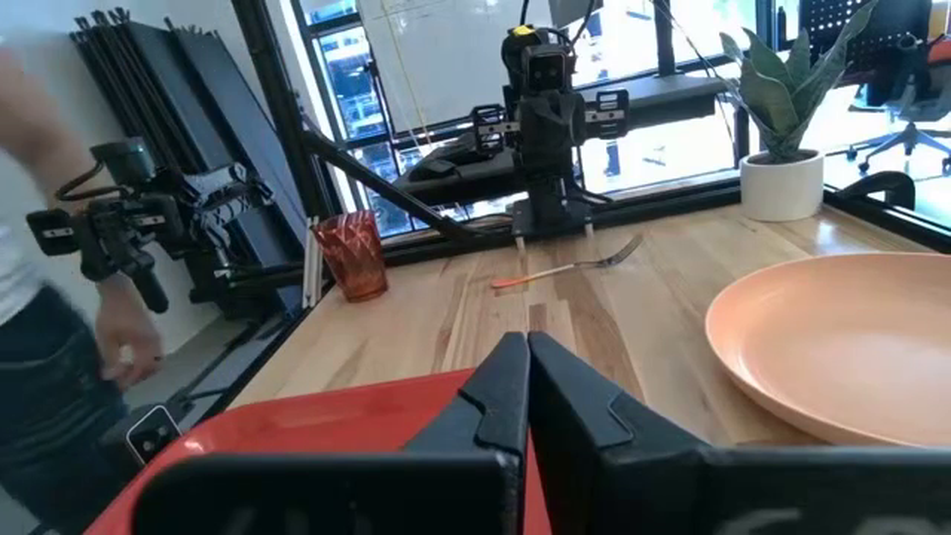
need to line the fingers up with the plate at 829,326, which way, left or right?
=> right
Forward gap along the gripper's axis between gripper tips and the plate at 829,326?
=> about 26 cm
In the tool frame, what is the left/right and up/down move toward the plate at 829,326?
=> right by 28 cm, down by 13 cm
